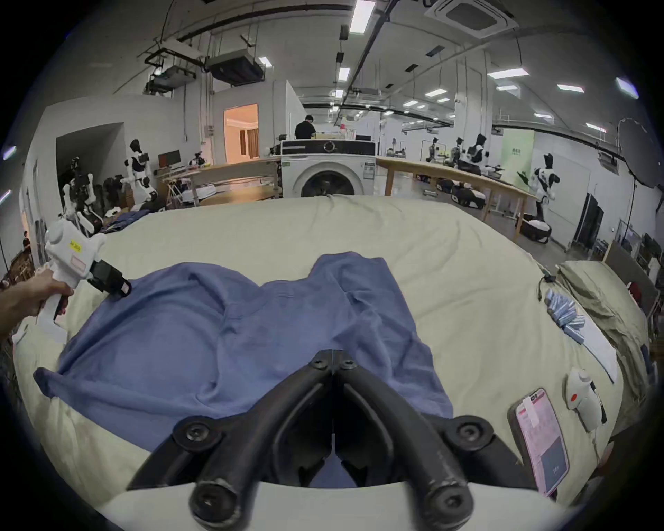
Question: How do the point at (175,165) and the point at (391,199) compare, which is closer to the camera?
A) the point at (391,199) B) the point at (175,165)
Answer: A

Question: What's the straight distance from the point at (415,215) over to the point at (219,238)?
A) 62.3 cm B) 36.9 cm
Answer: A

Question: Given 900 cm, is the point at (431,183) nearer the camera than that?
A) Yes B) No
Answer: A

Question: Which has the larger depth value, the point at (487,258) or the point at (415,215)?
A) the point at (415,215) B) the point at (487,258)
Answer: A

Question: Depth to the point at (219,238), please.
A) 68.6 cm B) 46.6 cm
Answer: B

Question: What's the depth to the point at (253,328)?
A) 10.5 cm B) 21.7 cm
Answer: B

